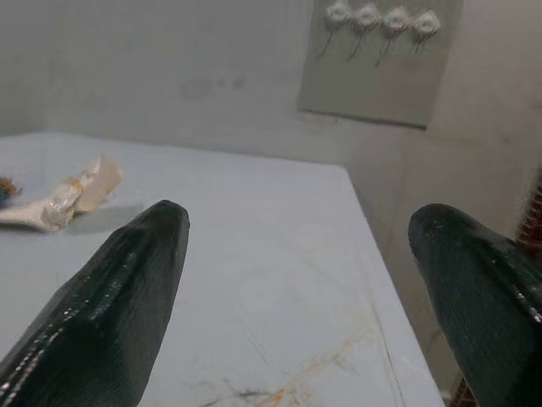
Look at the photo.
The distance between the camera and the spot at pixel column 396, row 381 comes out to 230 millimeters.
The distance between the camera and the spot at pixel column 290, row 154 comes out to 864 millimeters.
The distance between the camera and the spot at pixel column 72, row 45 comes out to 848 millimeters.
